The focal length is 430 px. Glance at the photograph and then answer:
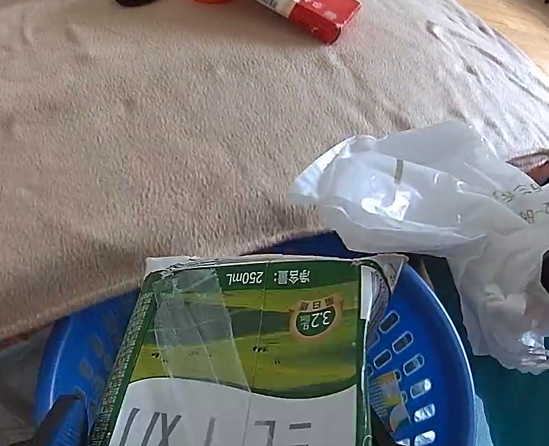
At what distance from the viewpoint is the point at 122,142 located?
0.213 m

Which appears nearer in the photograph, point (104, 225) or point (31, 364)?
point (104, 225)

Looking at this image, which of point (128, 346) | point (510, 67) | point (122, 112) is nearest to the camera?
point (128, 346)

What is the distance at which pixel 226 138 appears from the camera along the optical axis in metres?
0.228

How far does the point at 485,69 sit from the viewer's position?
0.372 m

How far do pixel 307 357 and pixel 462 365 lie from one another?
0.178 m

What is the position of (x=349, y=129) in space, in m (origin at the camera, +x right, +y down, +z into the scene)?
(0.046, -0.057, 0.255)

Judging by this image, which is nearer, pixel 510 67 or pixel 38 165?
pixel 38 165

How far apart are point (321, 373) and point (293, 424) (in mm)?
14

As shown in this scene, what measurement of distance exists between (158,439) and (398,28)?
1.276 ft

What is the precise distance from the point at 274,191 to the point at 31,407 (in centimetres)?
38.9

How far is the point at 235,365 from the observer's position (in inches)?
4.13

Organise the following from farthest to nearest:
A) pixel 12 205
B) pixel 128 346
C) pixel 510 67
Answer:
pixel 510 67
pixel 12 205
pixel 128 346

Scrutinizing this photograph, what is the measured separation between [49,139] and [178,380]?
6.45 inches

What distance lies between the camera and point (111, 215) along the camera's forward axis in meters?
0.184

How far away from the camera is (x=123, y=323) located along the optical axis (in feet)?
0.885

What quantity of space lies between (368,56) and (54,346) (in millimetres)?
293

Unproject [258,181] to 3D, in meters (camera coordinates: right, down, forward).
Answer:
(-0.008, -0.020, 0.210)

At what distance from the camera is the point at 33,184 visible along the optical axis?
18.7 cm

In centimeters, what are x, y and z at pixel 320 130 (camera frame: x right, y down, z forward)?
(2.7, -5.4, 24.7)

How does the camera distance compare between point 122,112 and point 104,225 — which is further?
point 122,112

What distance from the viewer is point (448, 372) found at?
0.241 m

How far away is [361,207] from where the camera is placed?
0.427ft
